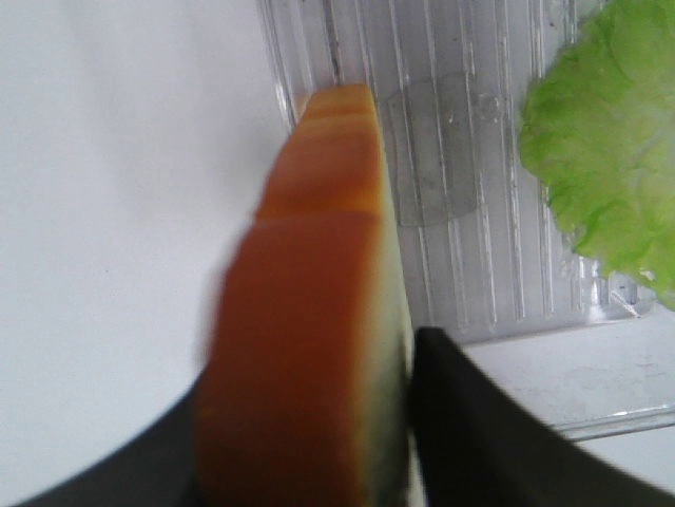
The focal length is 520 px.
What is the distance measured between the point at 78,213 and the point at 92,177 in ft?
0.047

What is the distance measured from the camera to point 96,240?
0.613ft

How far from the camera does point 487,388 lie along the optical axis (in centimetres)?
9.1

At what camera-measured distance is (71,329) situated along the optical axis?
19.8cm

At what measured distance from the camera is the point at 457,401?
8.6 cm

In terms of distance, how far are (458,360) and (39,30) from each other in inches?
6.24

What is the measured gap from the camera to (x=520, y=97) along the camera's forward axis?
0.176 meters

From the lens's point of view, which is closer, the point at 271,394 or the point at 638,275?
the point at 271,394

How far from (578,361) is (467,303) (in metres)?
0.053

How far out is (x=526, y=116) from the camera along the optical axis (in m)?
0.178

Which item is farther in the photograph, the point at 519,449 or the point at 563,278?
the point at 563,278

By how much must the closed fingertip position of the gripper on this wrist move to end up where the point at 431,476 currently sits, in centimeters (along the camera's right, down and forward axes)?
(1.8, 1.5, -2.2)

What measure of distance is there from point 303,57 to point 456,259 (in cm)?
9.1

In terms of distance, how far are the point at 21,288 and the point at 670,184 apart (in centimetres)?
22.7

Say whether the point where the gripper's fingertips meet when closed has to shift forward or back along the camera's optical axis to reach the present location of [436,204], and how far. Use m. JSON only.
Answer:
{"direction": "forward", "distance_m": 0.067}

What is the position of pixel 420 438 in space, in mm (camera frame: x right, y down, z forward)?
(17, 42, 105)

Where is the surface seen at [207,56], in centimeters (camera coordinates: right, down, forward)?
(-4.1, -5.6, 16.8)

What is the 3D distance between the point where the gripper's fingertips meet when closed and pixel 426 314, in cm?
8.9

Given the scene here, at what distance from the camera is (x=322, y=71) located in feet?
0.565

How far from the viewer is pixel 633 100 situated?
0.168 m

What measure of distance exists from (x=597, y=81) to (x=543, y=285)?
7.6 centimetres

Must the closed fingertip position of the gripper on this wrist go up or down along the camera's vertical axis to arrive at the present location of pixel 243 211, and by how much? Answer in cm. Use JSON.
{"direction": "up", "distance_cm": 3.8}

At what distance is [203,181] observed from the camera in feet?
0.594

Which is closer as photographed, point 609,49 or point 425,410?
point 425,410

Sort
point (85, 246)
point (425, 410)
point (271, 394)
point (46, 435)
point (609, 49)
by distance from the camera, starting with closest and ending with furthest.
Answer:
point (271, 394), point (425, 410), point (609, 49), point (85, 246), point (46, 435)

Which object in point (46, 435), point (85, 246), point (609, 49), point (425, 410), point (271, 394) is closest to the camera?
point (271, 394)

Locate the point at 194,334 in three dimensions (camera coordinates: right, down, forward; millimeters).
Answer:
(-54, 40, 200)
